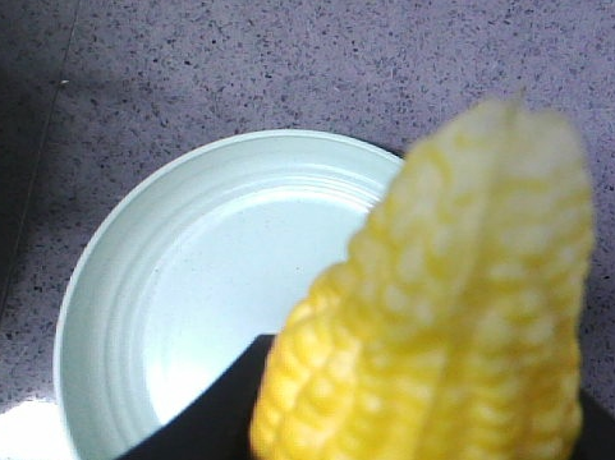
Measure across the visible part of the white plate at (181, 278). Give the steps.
Actual size ≈ 16.5 cm
Edges: (55, 383), (351, 139)
Size in the image = sqrt((351 - 55)^2 + (383 - 139)^2) = 384 px
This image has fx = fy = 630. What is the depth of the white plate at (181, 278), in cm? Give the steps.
Depth = focal length * actual size / size in the image = 630 * 16.5 / 384 = 27.1 cm
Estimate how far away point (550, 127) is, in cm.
7.9
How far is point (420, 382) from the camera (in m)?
0.074
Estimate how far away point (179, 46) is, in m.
0.329
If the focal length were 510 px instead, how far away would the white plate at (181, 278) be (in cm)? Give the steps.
Depth = focal length * actual size / size in the image = 510 * 16.5 / 384 = 21.9 cm
